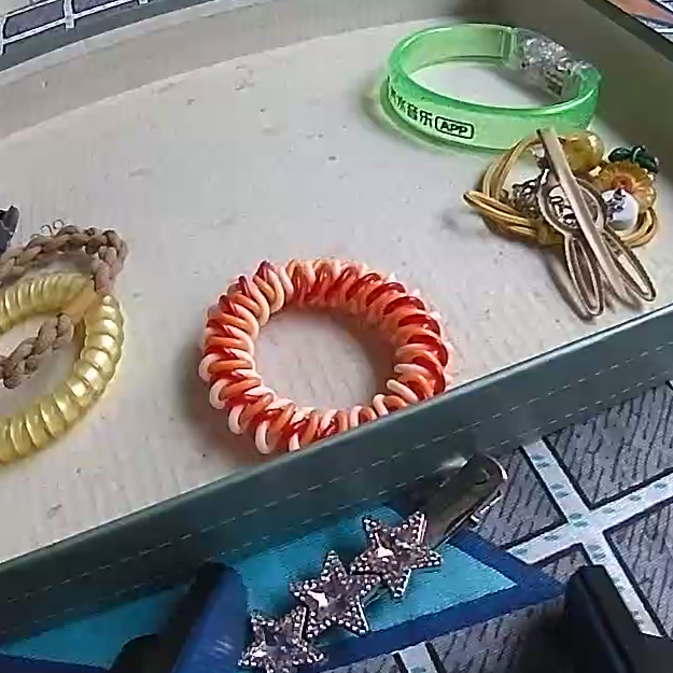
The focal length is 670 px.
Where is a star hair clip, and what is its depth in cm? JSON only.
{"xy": [338, 599], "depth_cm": 11.8}
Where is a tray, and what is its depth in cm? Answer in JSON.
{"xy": [93, 101], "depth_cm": 22.3}
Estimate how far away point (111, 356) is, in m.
0.15
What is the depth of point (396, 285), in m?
0.15
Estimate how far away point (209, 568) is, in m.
0.12
